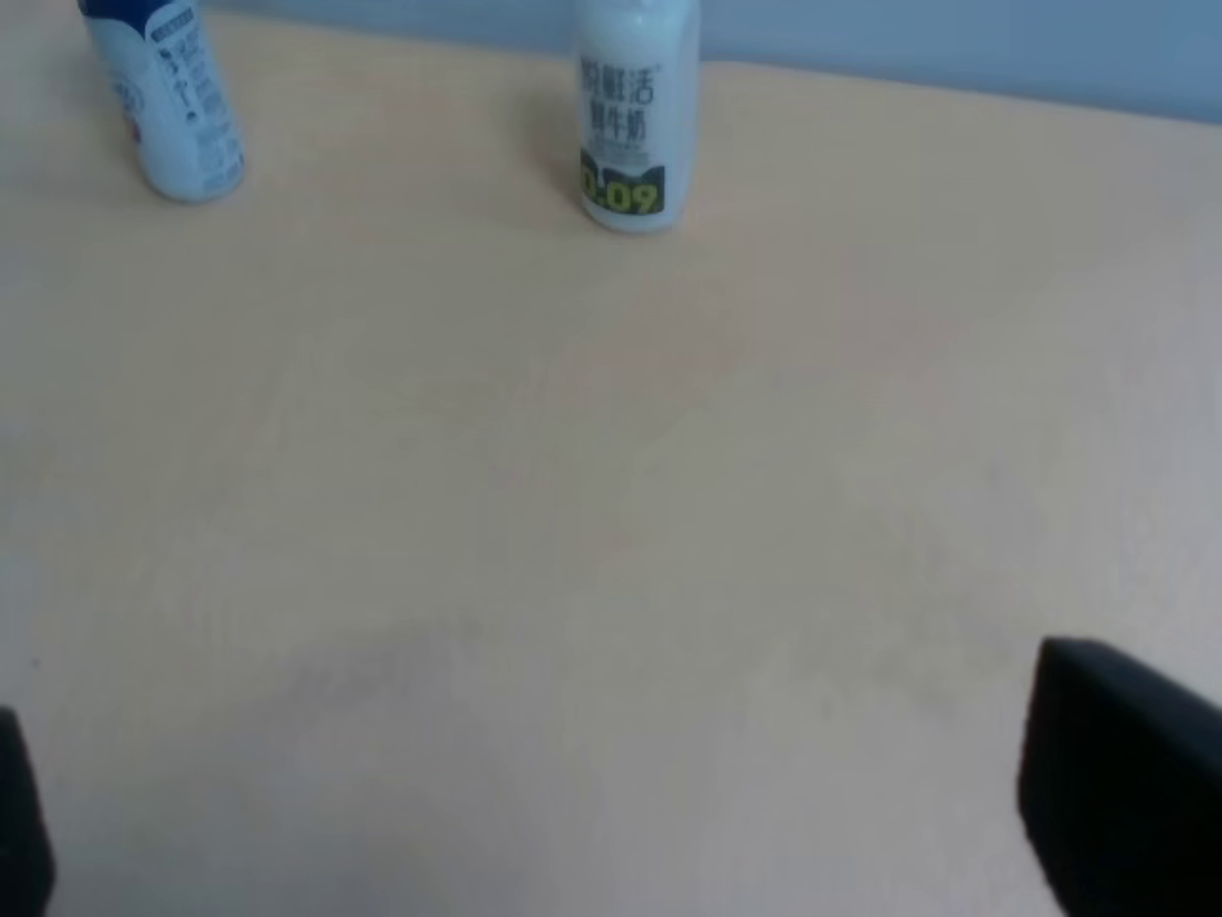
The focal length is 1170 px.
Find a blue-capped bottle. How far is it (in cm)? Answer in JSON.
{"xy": [168, 94], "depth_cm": 54.0}
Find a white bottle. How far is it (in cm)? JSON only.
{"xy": [634, 115], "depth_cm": 51.7}
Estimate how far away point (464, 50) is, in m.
0.667
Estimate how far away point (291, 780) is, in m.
0.409
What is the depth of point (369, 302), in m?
0.549
